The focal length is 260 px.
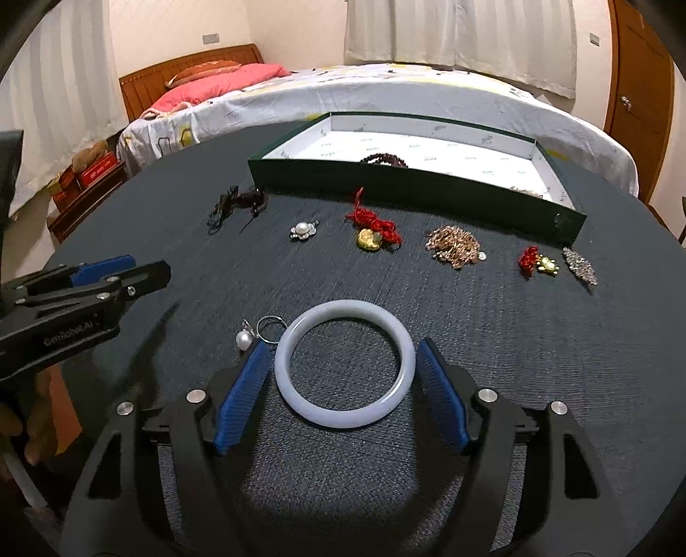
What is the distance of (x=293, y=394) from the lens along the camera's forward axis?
114 mm

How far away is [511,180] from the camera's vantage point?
0.246 meters

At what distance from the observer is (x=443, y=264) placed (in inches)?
6.70

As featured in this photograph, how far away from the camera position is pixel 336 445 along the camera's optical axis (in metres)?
0.101

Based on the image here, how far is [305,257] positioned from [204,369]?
0.337ft

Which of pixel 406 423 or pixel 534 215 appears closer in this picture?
pixel 406 423

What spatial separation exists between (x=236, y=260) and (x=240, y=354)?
83 millimetres

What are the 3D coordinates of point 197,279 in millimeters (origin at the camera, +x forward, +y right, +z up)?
(184, -114, -2)

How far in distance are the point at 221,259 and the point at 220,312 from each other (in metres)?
0.055

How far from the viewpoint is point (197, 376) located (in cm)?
12.7

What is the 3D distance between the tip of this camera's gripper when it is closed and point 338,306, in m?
0.027

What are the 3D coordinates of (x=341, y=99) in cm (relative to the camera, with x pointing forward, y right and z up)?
(53.5, -0.3, 42.7)

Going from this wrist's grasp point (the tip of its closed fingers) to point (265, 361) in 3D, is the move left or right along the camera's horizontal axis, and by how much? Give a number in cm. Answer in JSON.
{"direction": "left", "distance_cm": 3.5}

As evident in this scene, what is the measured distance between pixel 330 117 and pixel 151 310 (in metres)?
0.381

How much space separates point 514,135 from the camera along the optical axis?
0.282 m

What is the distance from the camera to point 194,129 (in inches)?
28.40

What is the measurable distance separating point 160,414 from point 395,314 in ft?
0.412

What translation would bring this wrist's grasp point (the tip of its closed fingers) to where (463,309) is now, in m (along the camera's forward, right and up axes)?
(0.015, 0.070, 0.017)

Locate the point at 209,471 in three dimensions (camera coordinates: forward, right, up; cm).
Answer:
(4.4, -3.2, -4.6)

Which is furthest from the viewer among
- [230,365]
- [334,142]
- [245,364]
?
[334,142]

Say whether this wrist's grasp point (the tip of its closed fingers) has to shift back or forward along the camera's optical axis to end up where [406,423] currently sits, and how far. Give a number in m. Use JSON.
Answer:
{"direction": "back", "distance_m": 0.025}

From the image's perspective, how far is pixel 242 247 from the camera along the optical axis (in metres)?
0.204

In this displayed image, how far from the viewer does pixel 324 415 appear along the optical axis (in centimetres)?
10.6

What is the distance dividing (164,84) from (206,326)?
1.809 meters

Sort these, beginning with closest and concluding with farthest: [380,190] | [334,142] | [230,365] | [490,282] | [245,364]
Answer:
1. [245,364]
2. [230,365]
3. [490,282]
4. [380,190]
5. [334,142]

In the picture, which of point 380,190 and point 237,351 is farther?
point 380,190

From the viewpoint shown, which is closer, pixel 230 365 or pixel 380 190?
pixel 230 365
